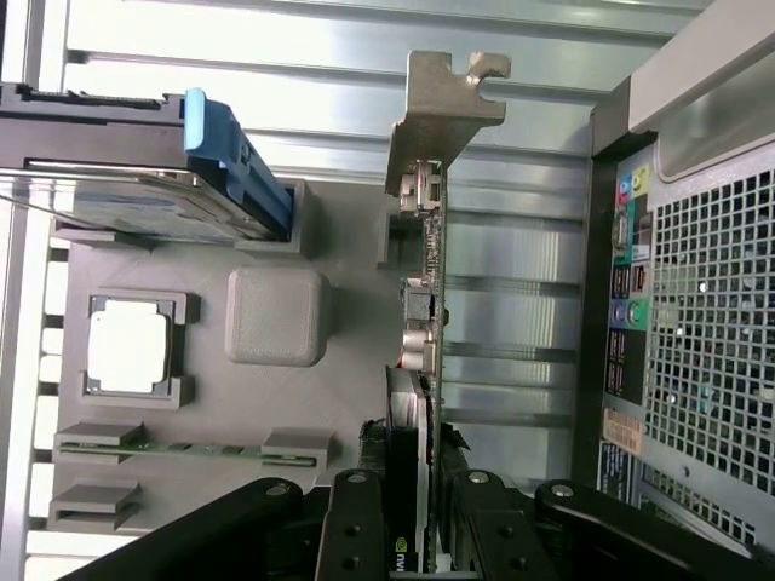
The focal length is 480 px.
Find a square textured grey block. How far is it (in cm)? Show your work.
Pixel: (279, 308)
Edges: (226, 313), (328, 319)
Span in pixels = √((328 - 226)² + (319 - 313)²) = 102 px
Actual span ≈ 3.0 cm
Depth = focal length · actual span / span in pixels = 480 · 3.0 / 102 = 14.1 cm
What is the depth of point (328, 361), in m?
0.277
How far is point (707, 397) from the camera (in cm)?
18.7
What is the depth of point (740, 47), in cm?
16.2
